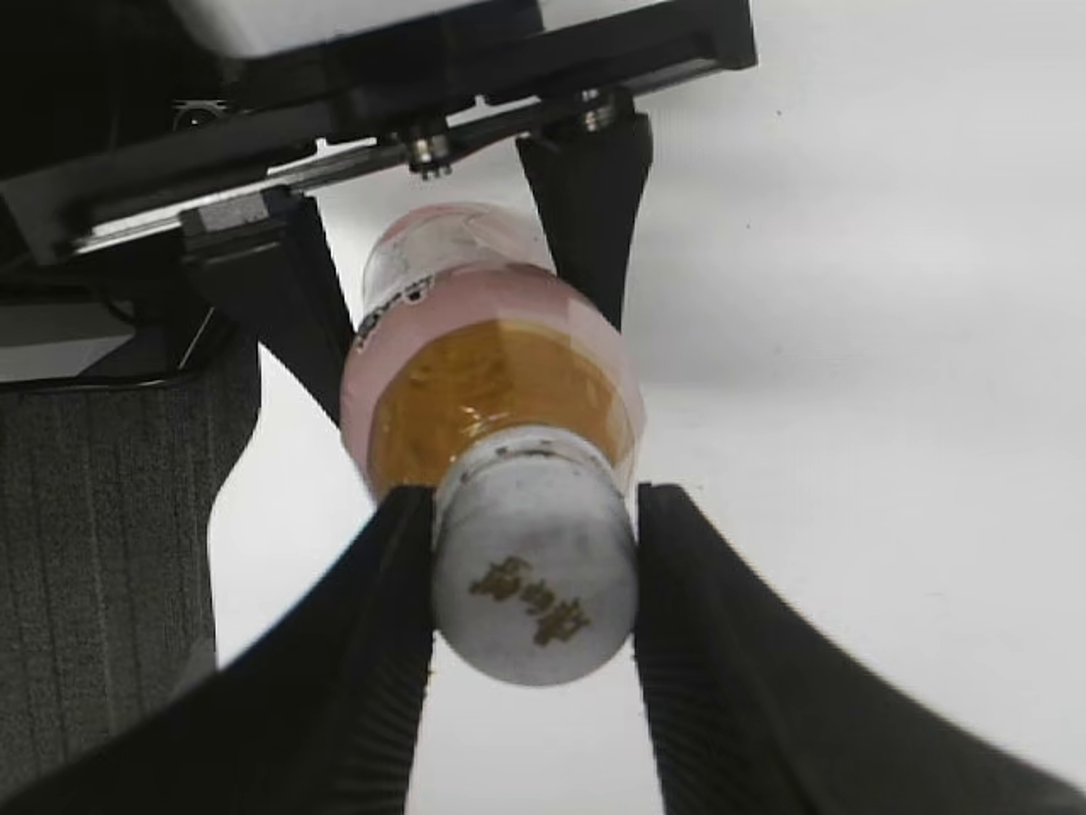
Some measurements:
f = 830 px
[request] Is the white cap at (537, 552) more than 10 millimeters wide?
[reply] Yes.
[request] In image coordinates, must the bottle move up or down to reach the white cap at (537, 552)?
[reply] down
